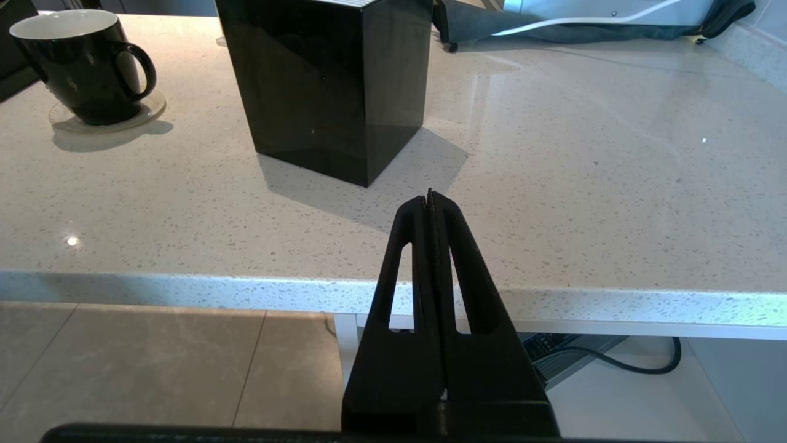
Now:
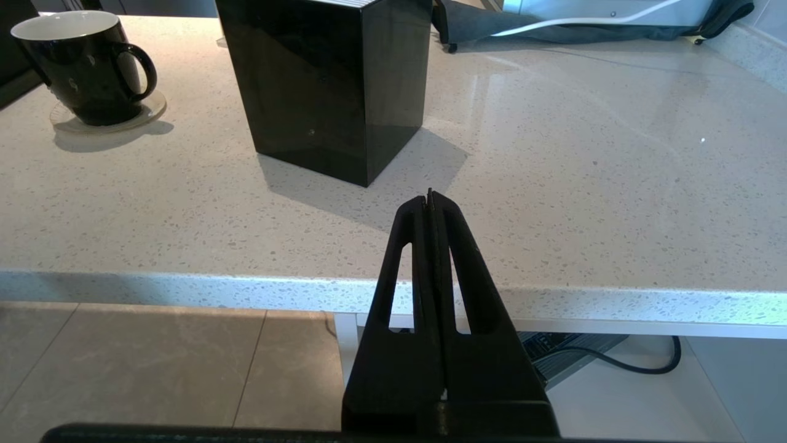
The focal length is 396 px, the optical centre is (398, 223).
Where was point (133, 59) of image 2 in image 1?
[132, 58]
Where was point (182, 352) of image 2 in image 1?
[182, 352]
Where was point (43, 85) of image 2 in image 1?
[41, 83]
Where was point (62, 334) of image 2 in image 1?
[62, 333]
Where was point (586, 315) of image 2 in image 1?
[587, 316]
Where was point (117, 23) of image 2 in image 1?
[116, 22]
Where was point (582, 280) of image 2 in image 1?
[583, 281]
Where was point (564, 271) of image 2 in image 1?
[565, 272]
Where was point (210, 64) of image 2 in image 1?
[210, 64]
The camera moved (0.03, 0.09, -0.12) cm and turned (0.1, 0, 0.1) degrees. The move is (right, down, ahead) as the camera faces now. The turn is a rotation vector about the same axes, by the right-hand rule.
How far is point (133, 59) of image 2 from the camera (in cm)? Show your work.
In image 1: (132, 58)
Lens distortion: small
Without the rotation = (132, 58) rotated by (-0.1, 0, -0.1) degrees = (132, 59)
Shift in x = 132 − 133 = -1 px, too small to triangulate
Estimated depth ≈ 41.0 cm
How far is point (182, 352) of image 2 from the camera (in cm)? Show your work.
In image 1: (182, 352)
Lens distortion: small
Without the rotation = (182, 352) rotated by (-0.1, 0, -0.1) degrees = (182, 353)
Shift in y = 353 − 352 = 1 px, too small to triangulate
Estimated depth ≈ 107.5 cm
